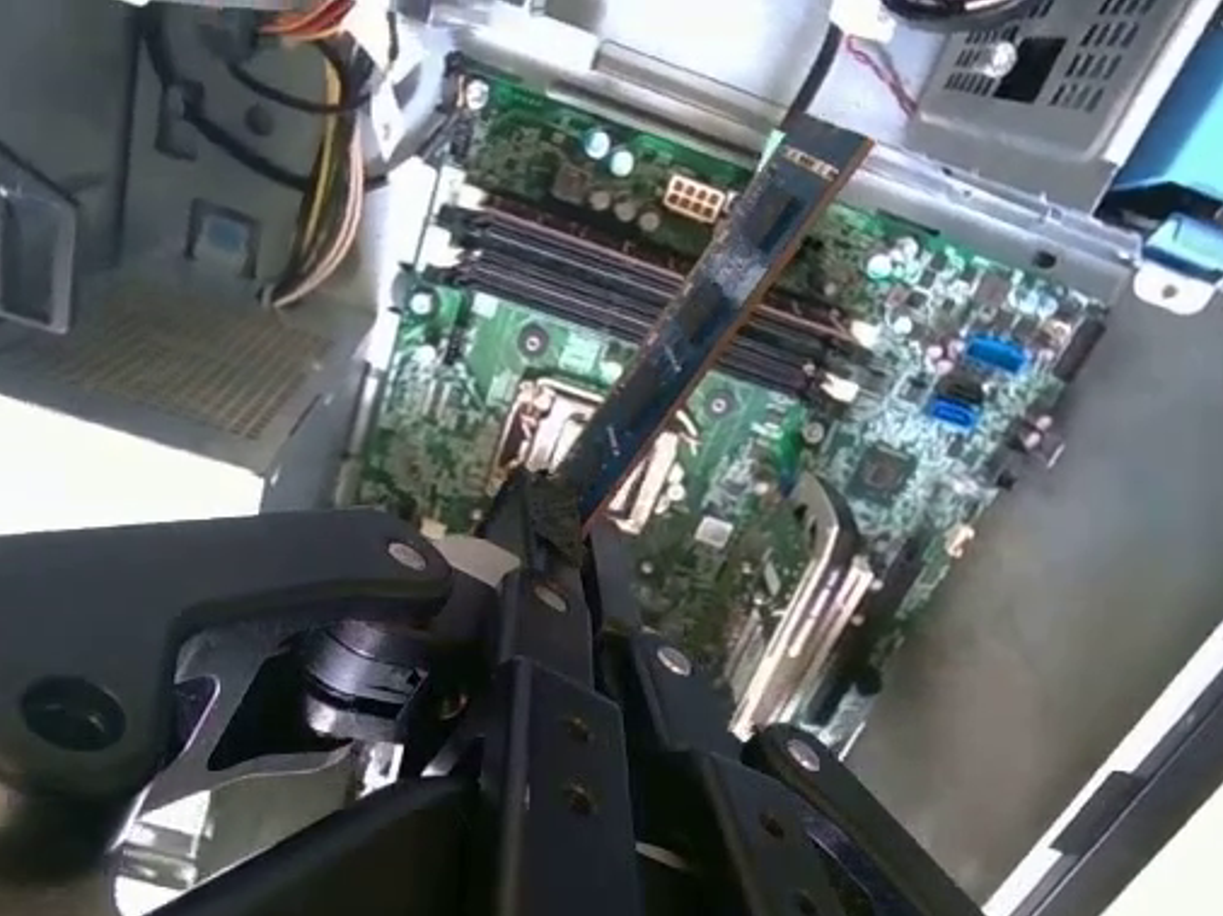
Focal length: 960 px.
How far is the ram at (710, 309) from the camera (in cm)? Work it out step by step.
Actual size ≈ 7.0 cm
Endpoints: (575, 512), (832, 126)
Size in the image = √((832 - 575)² + (512 - 126)²) = 464 px
Depth = focal length · actual size / size in the image = 960 · 7.0 / 464 = 14.5 cm
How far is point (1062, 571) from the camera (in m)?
0.335
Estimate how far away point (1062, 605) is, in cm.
33.0
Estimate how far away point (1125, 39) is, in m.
0.208
